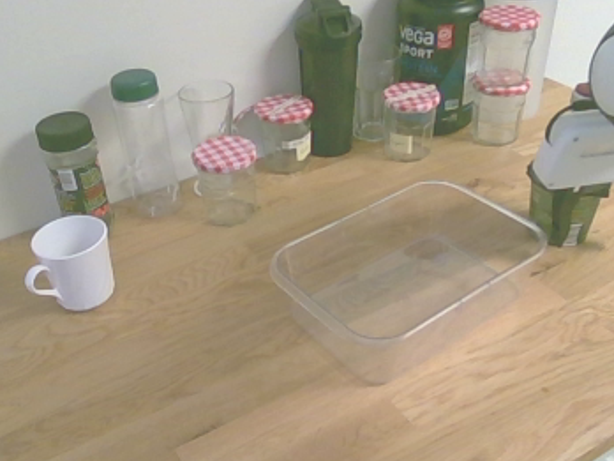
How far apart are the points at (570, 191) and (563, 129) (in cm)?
8.4
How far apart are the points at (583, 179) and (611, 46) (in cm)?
20.4
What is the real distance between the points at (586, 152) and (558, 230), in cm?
12.3
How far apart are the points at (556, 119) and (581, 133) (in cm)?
2.7
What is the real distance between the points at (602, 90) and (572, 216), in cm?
24.1
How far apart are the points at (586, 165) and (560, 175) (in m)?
0.028
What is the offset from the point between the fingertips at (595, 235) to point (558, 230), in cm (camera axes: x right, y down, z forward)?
-5.0, -0.6, -1.6
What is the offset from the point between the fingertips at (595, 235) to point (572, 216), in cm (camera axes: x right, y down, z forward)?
-4.7, -2.0, -4.6
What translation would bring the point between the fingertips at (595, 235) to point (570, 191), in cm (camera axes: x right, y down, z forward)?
-6.0, -4.5, -7.3
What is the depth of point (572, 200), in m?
0.742
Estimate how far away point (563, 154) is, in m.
0.684
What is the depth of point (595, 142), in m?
0.681
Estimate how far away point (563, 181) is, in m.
0.709
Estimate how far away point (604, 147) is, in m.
0.691
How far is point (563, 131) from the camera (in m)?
0.677
